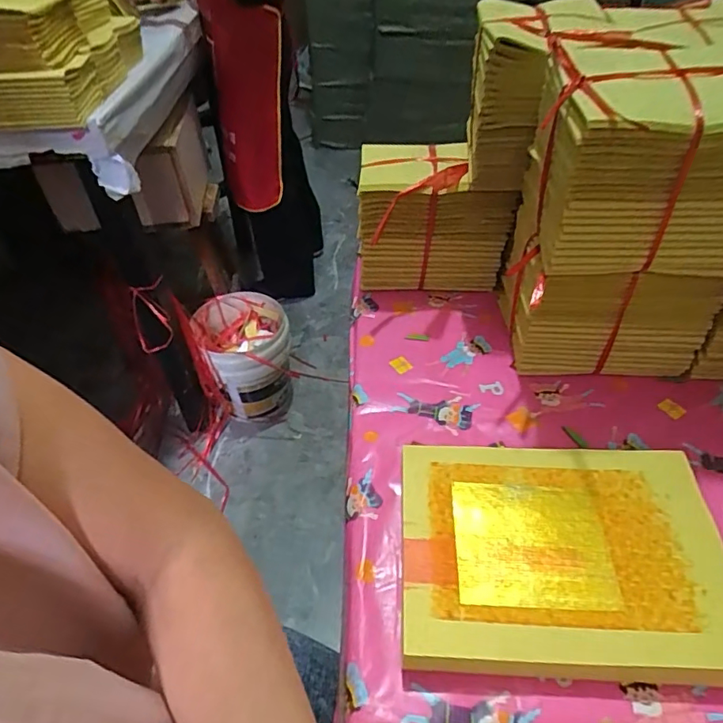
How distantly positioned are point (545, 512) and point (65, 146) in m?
0.888

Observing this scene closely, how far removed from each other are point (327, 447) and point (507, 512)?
1025mm

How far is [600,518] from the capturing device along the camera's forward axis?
0.388 m

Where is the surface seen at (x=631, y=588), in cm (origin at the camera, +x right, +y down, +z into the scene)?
(18.3, 15.4, 35.3)

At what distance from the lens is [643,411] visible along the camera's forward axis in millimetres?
485

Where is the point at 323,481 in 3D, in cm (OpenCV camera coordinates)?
(-9.5, 29.8, 129.4)

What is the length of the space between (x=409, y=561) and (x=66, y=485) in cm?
23.4

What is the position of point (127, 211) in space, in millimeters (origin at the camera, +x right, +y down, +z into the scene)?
(-461, -296, 1026)

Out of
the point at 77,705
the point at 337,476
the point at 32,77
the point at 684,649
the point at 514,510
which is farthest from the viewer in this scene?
the point at 337,476

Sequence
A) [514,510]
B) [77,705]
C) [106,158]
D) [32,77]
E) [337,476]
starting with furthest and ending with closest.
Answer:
[337,476]
[106,158]
[32,77]
[514,510]
[77,705]

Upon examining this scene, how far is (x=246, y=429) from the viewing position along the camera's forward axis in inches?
55.54

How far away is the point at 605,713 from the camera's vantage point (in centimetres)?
32.6

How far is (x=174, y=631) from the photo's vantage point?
25.1 cm

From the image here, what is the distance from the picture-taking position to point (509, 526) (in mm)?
383

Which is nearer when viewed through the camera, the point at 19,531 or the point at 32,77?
the point at 19,531

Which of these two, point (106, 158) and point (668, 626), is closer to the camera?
point (668, 626)

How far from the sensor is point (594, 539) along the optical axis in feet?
1.237

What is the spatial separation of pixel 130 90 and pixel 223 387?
2.401 ft

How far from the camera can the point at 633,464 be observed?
0.416 meters

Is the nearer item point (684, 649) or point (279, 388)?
point (684, 649)

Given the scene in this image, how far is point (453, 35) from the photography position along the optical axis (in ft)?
5.246

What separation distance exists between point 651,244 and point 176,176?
1.083 m

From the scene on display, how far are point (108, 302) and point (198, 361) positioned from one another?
10.08 inches
